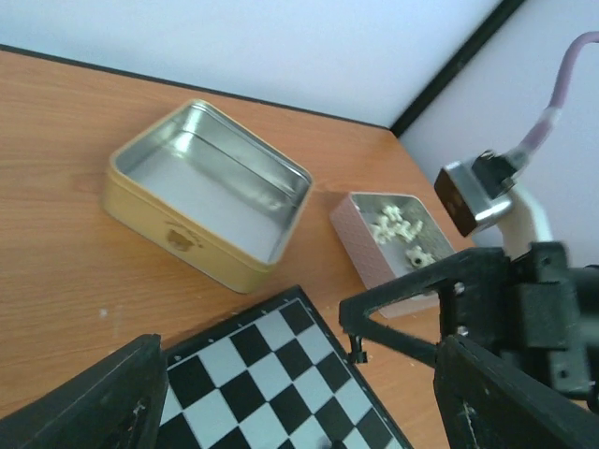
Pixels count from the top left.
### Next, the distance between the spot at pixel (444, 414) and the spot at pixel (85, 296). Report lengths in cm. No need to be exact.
29 cm.

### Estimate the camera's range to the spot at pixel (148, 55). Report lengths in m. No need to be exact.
0.53 m.

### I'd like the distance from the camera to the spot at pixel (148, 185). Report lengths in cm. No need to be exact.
40 cm.

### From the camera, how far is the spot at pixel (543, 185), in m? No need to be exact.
0.70 m.

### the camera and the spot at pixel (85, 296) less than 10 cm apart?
Nope.

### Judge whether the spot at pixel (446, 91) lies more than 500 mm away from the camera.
Yep.

